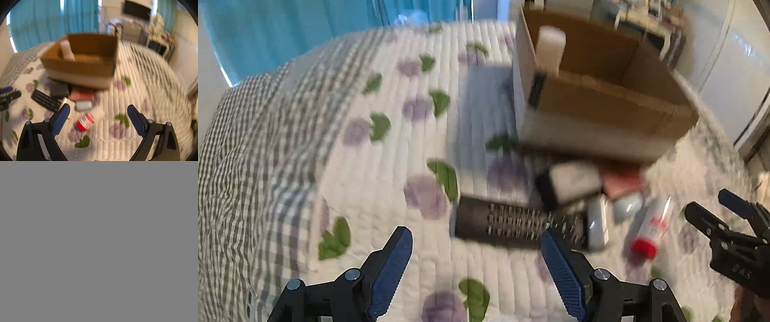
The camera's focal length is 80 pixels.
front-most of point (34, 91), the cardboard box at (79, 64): cardboard box at (79, 64)
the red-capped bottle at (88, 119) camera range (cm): 16.5
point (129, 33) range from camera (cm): 132.0
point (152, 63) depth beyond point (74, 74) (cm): 14.5
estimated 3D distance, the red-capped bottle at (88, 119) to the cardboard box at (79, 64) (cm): 12.6
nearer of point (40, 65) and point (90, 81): point (90, 81)
